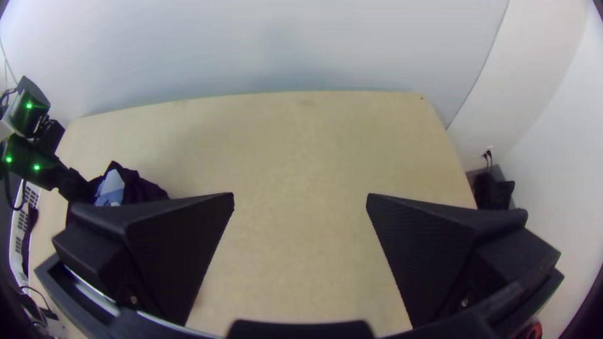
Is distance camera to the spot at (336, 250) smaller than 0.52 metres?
Yes.
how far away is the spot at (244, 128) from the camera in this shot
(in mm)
416
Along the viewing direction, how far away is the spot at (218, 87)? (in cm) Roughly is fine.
51
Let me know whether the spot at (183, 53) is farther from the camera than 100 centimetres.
No.
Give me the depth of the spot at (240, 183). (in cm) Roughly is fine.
34
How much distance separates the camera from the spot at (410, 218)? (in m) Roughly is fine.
0.07
